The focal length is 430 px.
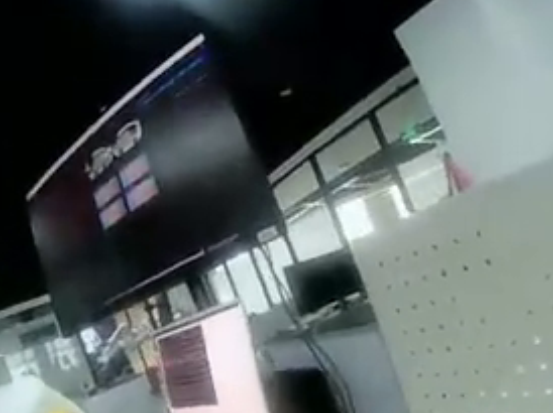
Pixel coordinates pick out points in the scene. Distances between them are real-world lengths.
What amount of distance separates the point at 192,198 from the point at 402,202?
382.7cm

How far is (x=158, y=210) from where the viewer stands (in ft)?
2.252

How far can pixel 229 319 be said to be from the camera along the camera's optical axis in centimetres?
72.9

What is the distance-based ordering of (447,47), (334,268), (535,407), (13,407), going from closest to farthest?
1. (13,407)
2. (535,407)
3. (447,47)
4. (334,268)

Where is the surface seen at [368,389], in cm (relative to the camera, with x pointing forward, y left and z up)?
(244.3, -57.4, -113.4)

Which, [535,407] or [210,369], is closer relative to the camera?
[535,407]

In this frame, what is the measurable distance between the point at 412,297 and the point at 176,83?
0.494 metres

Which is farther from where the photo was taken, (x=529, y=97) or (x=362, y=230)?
(x=362, y=230)

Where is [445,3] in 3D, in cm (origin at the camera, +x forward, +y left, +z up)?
(263.8, -114.8, 150.5)

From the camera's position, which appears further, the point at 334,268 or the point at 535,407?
the point at 334,268

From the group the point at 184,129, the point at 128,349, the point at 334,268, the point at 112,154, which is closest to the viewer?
the point at 184,129

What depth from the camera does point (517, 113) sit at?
7.878ft

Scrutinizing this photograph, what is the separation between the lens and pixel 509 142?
2.468 m

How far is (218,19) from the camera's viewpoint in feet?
8.253

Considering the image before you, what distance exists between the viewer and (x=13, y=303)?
5613 millimetres

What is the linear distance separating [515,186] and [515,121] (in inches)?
101.03

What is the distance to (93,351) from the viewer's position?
16.469 feet

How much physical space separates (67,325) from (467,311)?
2.639 ft

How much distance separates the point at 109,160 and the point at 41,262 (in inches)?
13.22

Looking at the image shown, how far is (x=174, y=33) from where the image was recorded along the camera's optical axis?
98.29 inches

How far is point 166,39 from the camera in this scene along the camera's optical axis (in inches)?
99.18

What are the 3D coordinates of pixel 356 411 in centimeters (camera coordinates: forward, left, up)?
(248.2, -51.2, -131.1)

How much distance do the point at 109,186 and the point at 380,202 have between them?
396.5 cm
